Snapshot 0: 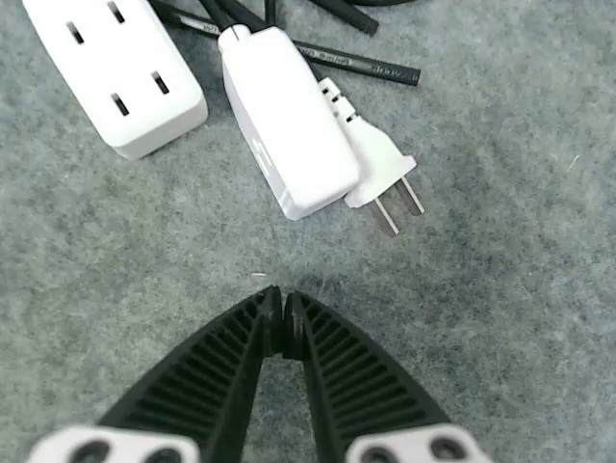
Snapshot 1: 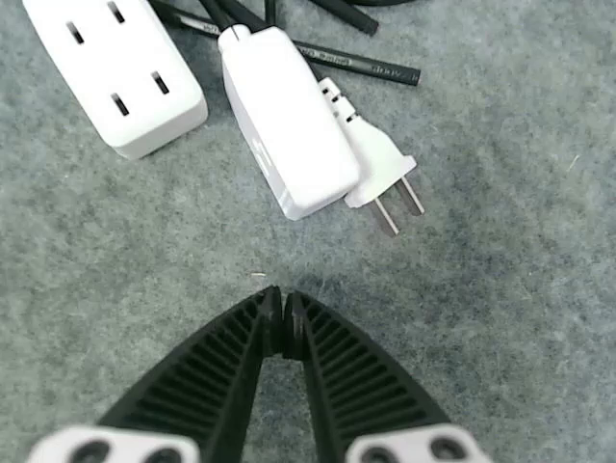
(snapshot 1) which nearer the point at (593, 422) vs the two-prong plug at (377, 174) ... two-prong plug at (377, 174)
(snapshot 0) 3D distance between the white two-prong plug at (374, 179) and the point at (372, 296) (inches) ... 1.6
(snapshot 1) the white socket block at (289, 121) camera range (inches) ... 4.6
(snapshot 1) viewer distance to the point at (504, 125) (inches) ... 6.4
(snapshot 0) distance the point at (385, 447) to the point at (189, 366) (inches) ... 1.8
